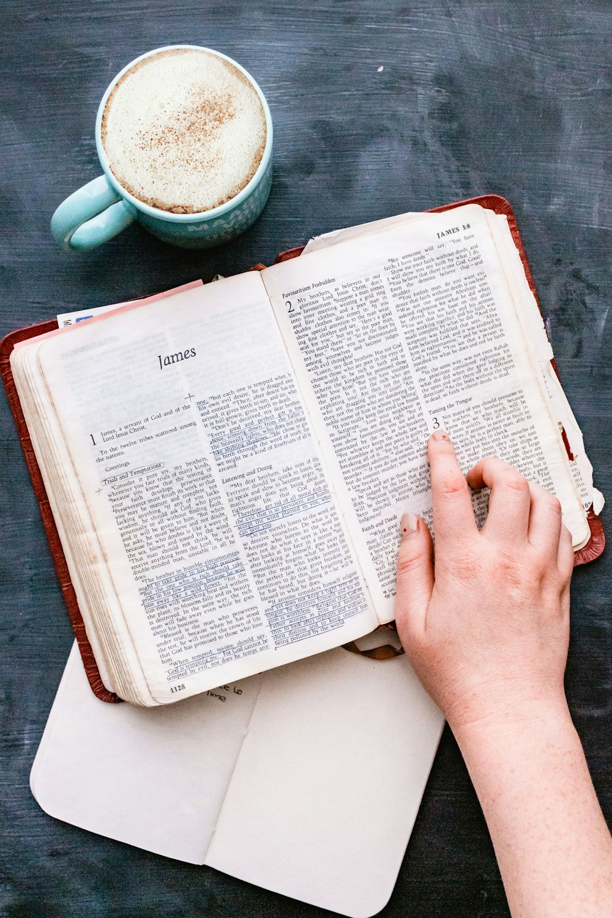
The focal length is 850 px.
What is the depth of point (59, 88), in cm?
49.3
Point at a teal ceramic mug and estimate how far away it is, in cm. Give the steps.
Location: (169, 227)
Endpoints: (51, 225), (270, 166)
Size in the image = sqrt((270 - 51)**2 + (225 - 166)**2) = 227 px
Real size ~ 11.5 cm
Depth = focal length * real size / size in the image = 850 * 11.5 / 227 = 43.1 cm
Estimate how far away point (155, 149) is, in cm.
41.5
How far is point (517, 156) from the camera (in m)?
0.501
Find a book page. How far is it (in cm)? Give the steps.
Location: (204, 486)
Endpoints: (145, 309), (266, 666)
Size in the image = sqrt((266 - 145)**2 + (666 - 309)**2) = 377 px
Real size ~ 21.1 cm
Depth = focal length * real size / size in the image = 850 * 21.1 / 377 = 47.6 cm
